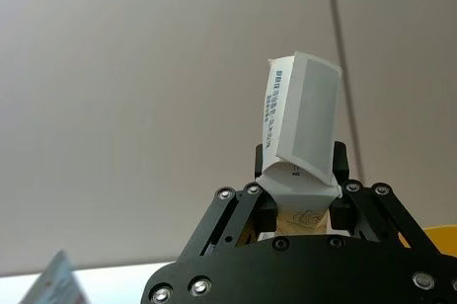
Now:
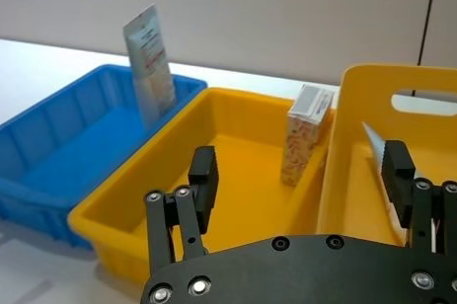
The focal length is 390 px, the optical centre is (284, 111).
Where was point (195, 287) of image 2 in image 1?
on the gripper
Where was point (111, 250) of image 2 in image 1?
out of view
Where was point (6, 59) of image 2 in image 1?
out of view
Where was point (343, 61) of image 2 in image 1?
hidden
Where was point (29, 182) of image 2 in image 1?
out of view
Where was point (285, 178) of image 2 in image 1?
out of view
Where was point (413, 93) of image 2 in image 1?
hidden
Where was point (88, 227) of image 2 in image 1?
out of view
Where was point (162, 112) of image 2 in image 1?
out of view
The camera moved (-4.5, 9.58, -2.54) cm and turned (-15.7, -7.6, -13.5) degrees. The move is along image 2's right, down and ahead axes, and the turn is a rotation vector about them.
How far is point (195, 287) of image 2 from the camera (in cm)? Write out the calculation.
In image 1: it moves with the camera, so can't triangulate
Depth ≈ 10.8 cm
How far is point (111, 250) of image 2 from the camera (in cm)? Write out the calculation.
In image 1: out of view, so can't triangulate
Depth ≈ 31.4 cm
